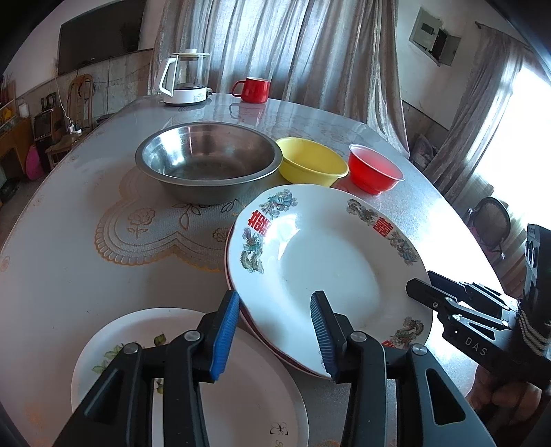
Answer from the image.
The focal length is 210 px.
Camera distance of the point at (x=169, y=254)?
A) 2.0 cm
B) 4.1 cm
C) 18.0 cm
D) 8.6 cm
C) 18.0 cm
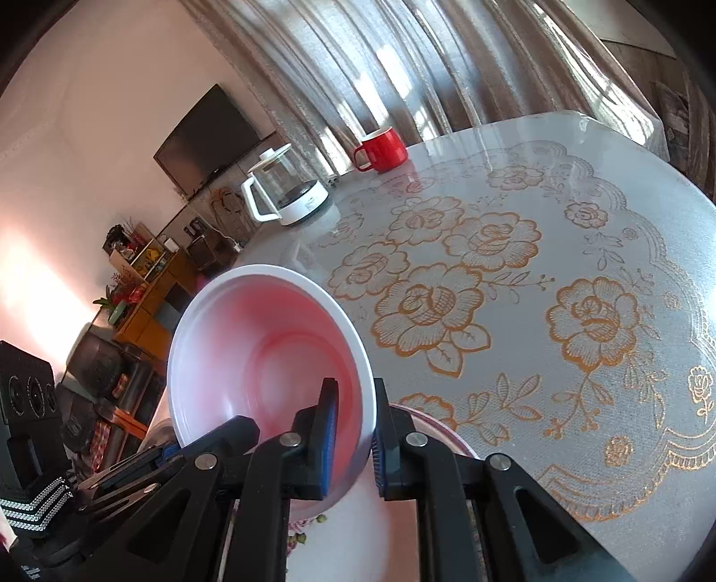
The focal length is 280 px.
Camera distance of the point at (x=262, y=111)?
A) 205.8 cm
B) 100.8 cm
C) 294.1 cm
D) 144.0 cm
D) 144.0 cm
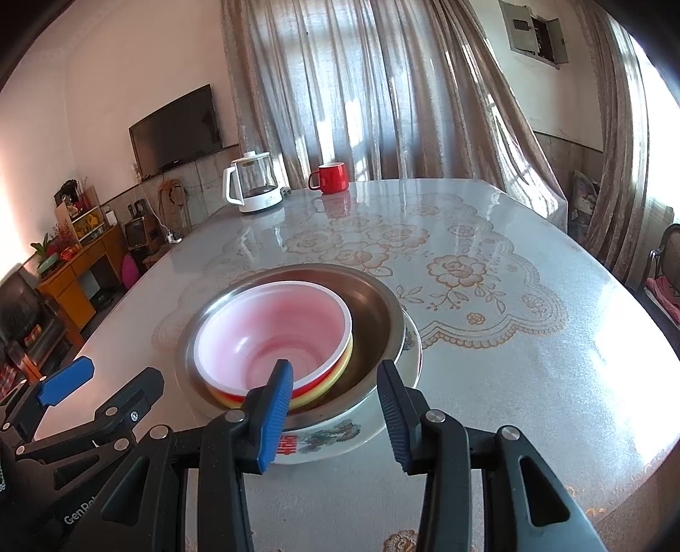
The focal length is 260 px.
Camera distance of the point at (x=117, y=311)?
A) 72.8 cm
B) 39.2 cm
B) 39.2 cm
